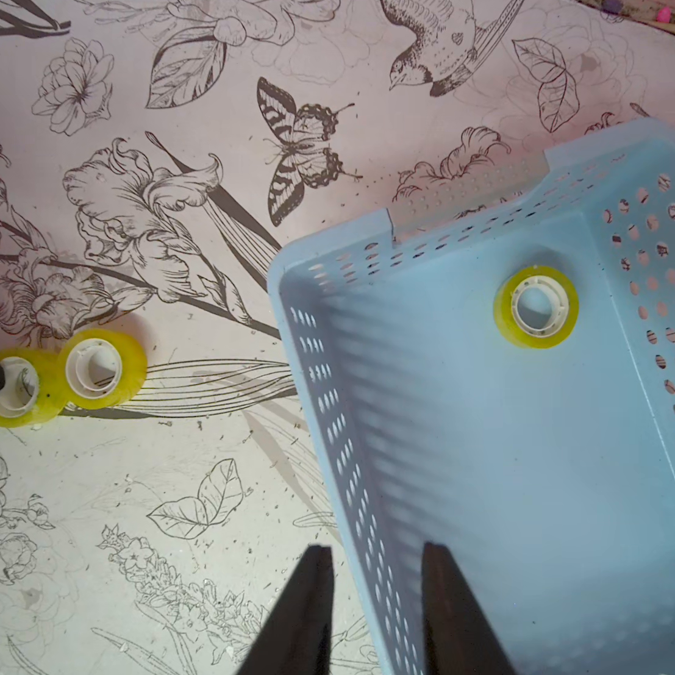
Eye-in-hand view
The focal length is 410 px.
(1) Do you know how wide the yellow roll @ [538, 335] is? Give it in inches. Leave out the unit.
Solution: 2.0
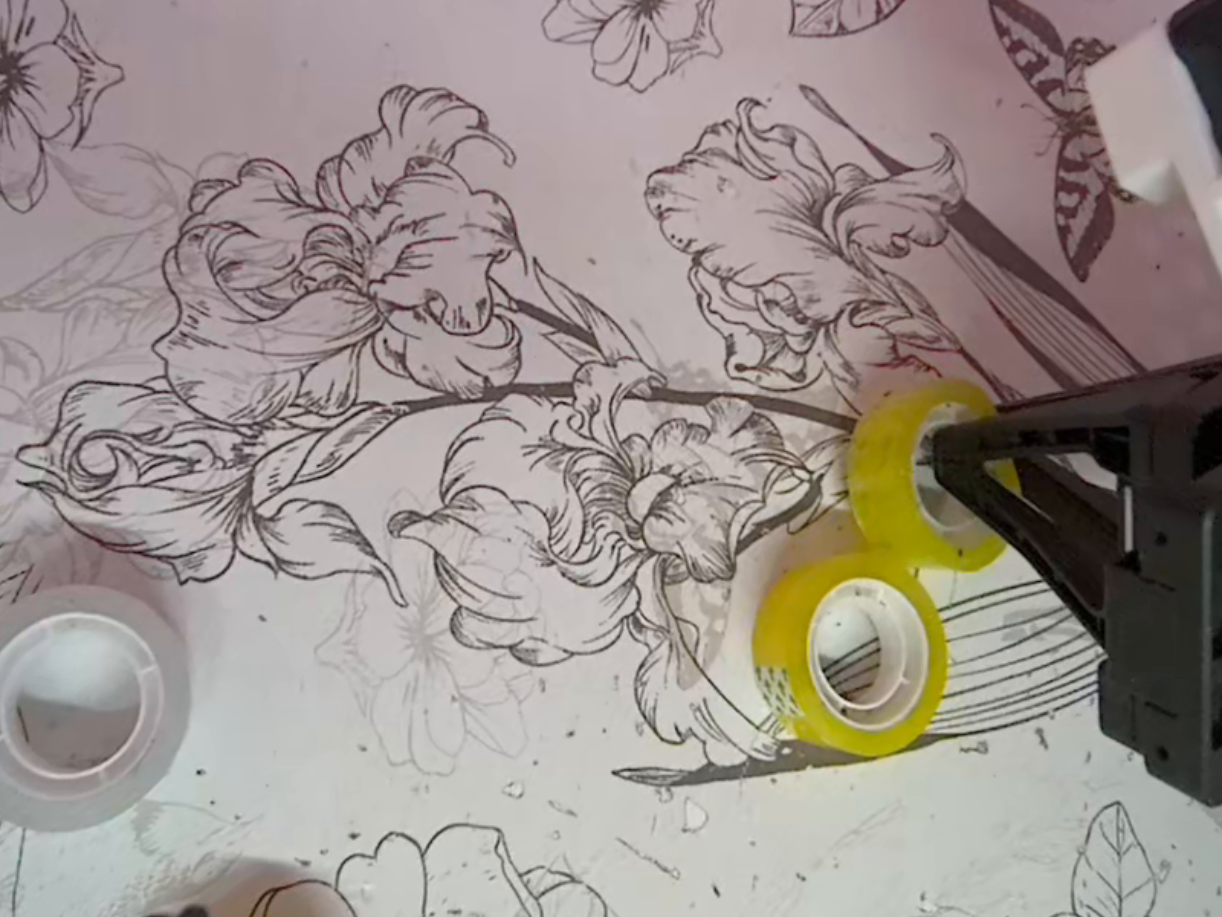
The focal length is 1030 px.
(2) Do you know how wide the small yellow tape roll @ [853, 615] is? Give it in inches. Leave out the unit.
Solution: 2.0
